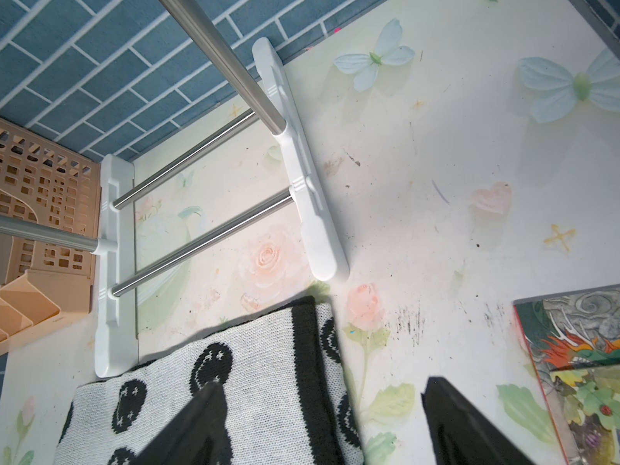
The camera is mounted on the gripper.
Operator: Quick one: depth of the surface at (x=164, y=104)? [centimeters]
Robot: About 51 centimeters.
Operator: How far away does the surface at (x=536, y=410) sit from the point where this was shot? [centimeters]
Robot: About 21 centimeters.
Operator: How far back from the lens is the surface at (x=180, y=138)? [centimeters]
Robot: About 52 centimeters.
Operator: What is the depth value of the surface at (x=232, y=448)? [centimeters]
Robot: About 28 centimeters.
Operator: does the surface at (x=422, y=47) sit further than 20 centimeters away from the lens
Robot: Yes.
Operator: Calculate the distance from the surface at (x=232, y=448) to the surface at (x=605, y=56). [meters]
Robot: About 0.55 meters.
